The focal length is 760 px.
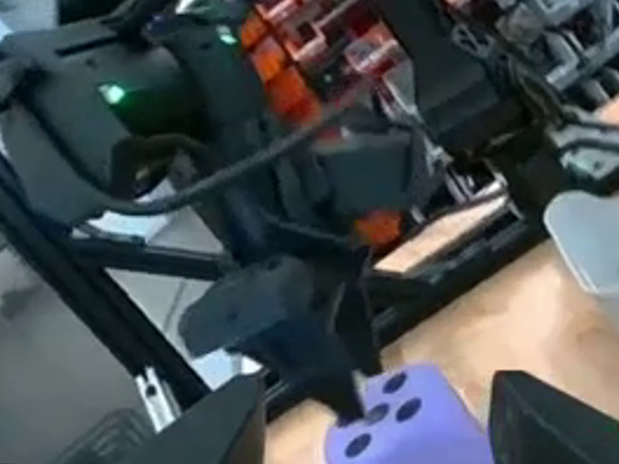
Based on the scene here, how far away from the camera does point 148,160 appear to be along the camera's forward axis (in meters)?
0.32

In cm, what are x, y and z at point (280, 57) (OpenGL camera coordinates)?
(-9.0, 53.0, -233.6)

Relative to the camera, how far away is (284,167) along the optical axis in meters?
0.37

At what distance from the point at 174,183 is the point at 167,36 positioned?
67 millimetres

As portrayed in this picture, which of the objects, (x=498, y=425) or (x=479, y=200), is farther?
(x=479, y=200)

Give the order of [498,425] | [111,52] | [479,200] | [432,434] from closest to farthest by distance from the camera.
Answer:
[498,425] < [111,52] < [432,434] < [479,200]

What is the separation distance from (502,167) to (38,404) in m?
0.83

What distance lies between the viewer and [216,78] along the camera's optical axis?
0.35 metres

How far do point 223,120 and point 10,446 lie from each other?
973 millimetres

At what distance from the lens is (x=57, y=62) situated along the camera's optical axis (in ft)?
1.00

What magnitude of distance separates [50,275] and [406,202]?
37.4cm

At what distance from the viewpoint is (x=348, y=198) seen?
0.37 metres

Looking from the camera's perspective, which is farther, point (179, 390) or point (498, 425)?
point (179, 390)

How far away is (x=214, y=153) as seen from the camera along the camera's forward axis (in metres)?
0.36

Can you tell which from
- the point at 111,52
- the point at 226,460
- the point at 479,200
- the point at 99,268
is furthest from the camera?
the point at 479,200

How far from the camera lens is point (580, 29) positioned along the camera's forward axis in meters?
2.16

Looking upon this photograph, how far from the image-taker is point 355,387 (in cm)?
37.4

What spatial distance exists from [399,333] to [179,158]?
0.36 metres

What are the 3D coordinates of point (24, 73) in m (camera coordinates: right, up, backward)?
(-0.114, 0.063, -0.303)

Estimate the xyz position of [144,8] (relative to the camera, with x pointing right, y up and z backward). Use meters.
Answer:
(-0.072, 0.097, -0.331)

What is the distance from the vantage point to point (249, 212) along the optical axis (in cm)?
36.3

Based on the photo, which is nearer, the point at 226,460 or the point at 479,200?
the point at 226,460

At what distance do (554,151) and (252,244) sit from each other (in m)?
0.35
